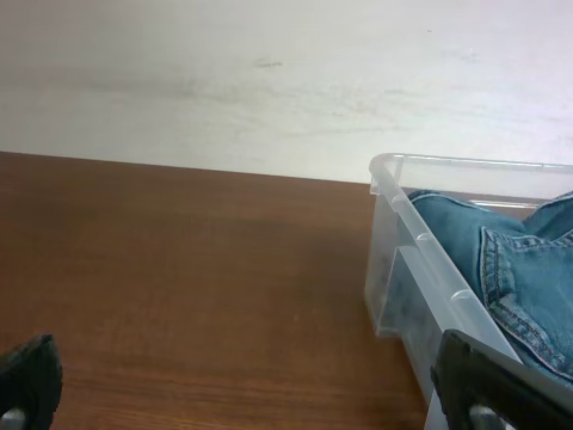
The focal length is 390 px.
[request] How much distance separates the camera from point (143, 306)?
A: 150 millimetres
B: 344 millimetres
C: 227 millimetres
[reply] B
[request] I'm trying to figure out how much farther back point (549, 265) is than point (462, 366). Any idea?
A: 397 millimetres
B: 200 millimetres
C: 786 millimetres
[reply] B
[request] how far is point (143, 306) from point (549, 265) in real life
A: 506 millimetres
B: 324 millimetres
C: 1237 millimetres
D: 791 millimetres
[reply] B
